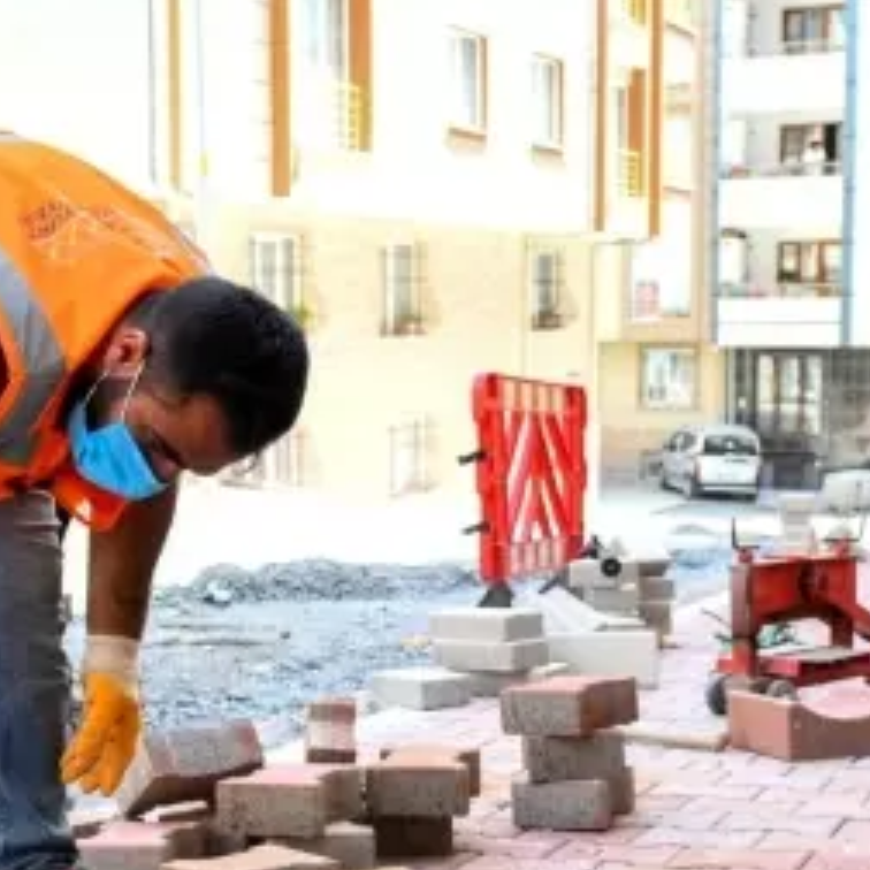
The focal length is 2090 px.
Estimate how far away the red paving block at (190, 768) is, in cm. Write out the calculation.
Endpoints: (115, 796), (264, 761)
True span ≈ 31.9 cm
Span in the image = √((264 - 115)² + (796 - 761)²) = 153 px
Depth = focal length × true span / span in the image = 2090 × 31.9 / 153 = 435.8 cm
